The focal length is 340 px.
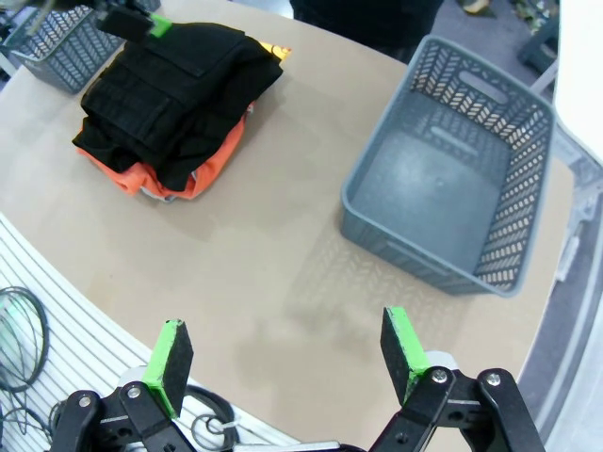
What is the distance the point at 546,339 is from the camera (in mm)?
1261

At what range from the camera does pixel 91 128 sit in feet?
1.309

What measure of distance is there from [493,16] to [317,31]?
2102 millimetres

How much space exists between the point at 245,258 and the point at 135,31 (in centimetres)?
30.7

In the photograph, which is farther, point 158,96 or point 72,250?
point 72,250

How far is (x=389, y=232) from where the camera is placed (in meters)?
0.339

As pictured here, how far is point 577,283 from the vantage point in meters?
1.321

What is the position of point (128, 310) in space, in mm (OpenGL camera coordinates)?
(-242, -105, -430)

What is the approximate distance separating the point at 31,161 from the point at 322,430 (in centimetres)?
66.7

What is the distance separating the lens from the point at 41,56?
0.537 metres

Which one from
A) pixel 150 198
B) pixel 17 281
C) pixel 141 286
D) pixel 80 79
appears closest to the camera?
pixel 141 286

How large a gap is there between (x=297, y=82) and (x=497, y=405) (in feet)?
1.758

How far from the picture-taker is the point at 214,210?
46.6 centimetres

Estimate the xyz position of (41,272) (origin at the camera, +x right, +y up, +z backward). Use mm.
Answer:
(-551, -80, -577)

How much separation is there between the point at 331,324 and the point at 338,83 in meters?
0.373

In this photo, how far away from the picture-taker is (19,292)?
0.556 meters

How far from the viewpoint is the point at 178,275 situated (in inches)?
17.44

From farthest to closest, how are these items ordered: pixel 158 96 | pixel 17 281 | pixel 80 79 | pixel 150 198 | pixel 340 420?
pixel 17 281, pixel 80 79, pixel 150 198, pixel 340 420, pixel 158 96

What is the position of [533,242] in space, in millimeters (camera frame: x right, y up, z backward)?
(263, -9, -327)

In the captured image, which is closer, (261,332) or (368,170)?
(261,332)

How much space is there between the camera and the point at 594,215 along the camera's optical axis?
140.8 centimetres

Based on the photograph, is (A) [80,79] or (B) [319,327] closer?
(B) [319,327]

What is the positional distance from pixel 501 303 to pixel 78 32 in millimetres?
821
